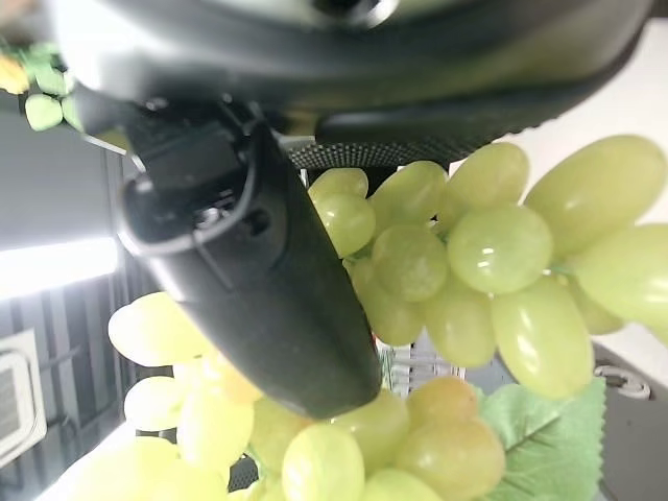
In camera coordinates, the point at 252,316 has a depth of 6.3 centimetres.
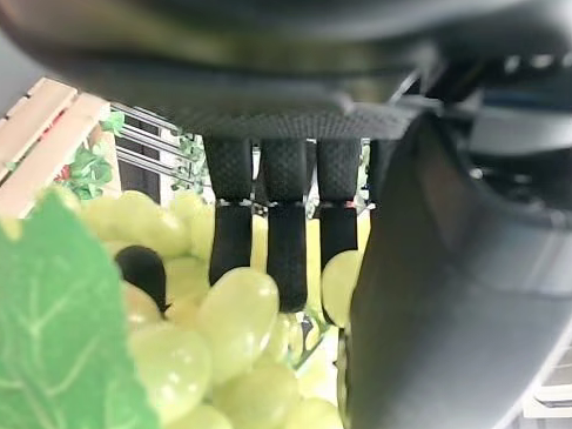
In camera coordinates, the point at 246,135 has a depth of 9.7 centimetres.
